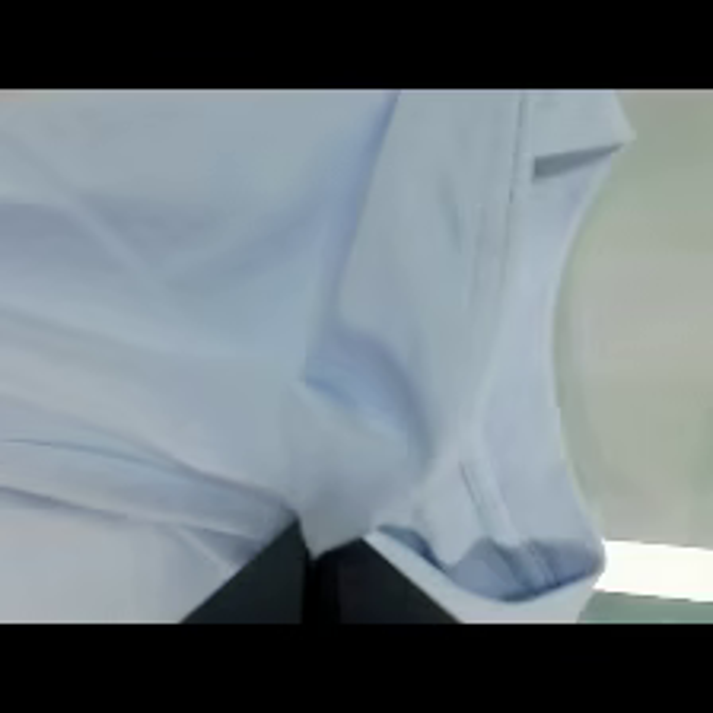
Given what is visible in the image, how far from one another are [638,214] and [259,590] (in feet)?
0.47

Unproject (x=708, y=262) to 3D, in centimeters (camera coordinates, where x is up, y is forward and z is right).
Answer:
(3.7, 20.2, 11.0)

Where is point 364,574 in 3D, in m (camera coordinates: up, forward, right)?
(-0.038, 0.154, 0.012)

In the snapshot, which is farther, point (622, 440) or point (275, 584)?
point (622, 440)

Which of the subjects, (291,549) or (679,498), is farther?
(679,498)

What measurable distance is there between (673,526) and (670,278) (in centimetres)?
8.7

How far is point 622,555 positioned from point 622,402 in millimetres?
59

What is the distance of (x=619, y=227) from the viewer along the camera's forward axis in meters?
0.20

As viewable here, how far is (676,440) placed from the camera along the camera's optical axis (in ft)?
0.75

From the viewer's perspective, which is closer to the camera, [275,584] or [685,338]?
[275,584]

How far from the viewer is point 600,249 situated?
0.21m

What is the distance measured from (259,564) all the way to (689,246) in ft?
0.47

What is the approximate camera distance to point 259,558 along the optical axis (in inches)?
6.46

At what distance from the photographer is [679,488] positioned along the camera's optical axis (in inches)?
9.26

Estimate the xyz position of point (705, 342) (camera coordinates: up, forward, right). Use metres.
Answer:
(0.016, 0.212, 0.115)

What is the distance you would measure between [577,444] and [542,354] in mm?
34

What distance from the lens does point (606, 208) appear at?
7.89 inches

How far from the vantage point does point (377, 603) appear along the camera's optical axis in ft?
0.46

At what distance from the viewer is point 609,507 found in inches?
9.56

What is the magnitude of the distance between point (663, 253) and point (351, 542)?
0.389 ft

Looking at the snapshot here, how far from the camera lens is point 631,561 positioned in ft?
0.82
